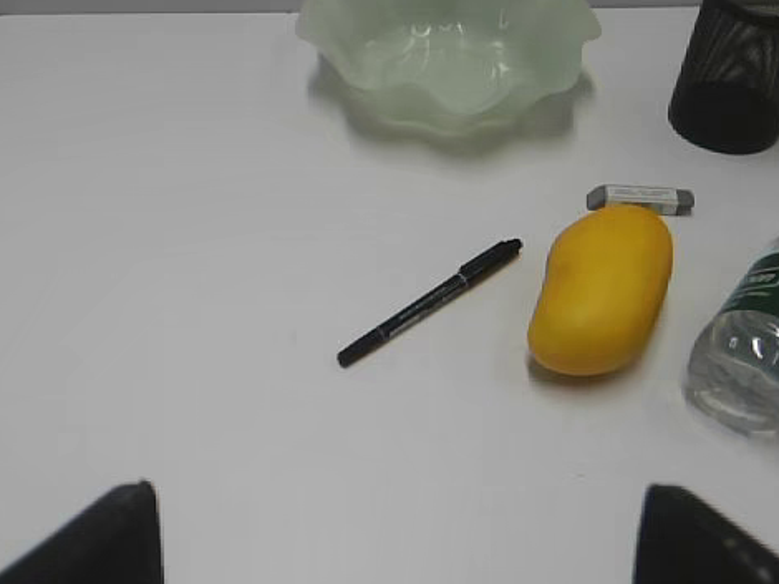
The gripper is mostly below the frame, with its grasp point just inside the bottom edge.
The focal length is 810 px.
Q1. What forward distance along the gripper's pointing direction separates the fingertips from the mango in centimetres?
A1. 29.4 cm

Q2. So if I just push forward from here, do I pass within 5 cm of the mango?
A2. no

